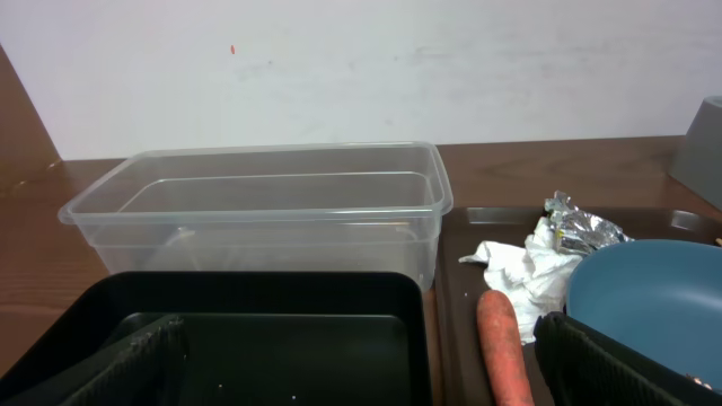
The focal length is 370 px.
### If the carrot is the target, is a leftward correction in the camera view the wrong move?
Yes.

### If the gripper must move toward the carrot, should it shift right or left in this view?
Right.

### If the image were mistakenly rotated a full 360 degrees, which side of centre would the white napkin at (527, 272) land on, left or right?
Right.

